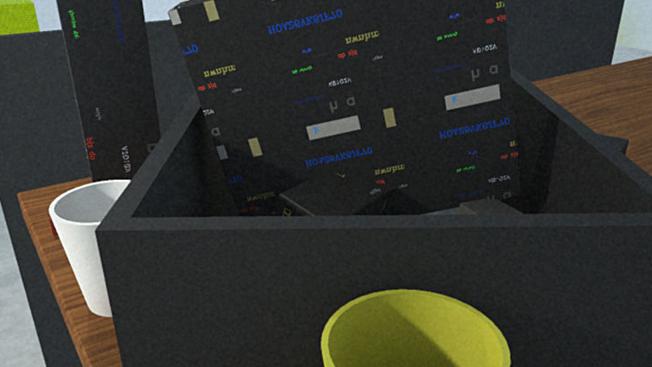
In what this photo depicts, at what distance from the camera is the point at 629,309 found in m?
0.301

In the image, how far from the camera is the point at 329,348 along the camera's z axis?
0.828 ft

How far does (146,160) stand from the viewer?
0.359 m

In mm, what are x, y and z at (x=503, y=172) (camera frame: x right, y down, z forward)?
(133, -8, 433)

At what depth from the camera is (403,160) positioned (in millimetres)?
430

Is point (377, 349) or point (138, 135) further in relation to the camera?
point (138, 135)

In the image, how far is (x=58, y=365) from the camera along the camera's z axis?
106.0cm

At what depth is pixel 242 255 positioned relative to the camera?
0.285 meters

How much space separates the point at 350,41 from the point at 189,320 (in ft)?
0.687

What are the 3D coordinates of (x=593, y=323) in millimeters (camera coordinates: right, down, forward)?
(142, 74, 304)

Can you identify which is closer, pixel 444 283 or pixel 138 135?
pixel 444 283

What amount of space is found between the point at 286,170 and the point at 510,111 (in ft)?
0.551

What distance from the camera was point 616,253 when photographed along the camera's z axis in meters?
0.287

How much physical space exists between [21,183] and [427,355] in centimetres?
82.8

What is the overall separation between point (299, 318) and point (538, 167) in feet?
0.885

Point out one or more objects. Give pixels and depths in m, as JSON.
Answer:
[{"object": "box", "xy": [110, 75], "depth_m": 0.532}]

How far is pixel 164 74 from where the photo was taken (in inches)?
38.77
